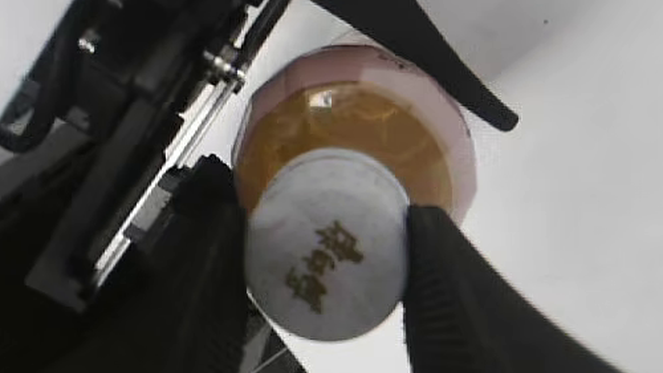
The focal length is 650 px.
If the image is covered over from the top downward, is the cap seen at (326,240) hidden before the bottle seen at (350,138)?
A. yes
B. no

B. no

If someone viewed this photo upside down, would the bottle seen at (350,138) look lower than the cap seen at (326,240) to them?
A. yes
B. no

A. yes

